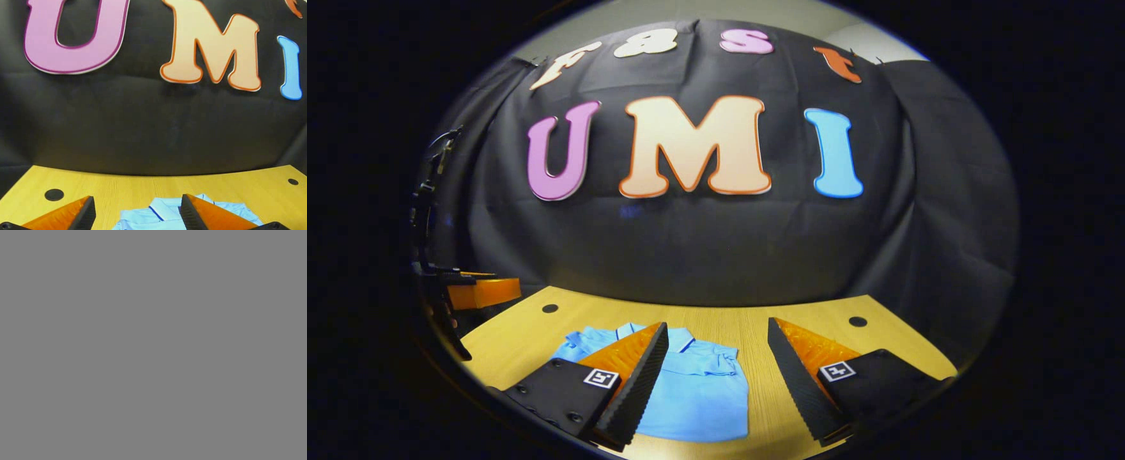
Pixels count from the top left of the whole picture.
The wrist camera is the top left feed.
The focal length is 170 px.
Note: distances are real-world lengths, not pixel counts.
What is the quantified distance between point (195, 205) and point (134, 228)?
0.22 meters

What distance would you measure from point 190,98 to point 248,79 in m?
0.20

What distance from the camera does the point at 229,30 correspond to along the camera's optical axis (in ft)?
1.31

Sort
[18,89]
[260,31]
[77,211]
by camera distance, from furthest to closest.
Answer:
1. [260,31]
2. [18,89]
3. [77,211]

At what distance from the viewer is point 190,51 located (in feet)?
1.27

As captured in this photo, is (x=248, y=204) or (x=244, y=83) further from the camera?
(x=244, y=83)

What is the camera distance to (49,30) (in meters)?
0.31

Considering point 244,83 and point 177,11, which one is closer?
point 177,11

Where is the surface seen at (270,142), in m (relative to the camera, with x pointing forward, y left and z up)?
(0.509, -0.429, -0.105)

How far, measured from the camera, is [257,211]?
313 millimetres

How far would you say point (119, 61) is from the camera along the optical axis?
0.37m

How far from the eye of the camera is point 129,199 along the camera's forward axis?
1.164ft

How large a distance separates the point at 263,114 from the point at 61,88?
585 millimetres

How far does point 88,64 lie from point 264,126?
0.56 m

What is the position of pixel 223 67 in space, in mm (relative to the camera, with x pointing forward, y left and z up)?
(410, -186, 144)

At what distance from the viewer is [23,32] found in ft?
0.96

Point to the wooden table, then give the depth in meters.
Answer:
(114, 188), 0.389 meters

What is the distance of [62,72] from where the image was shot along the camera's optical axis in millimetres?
344
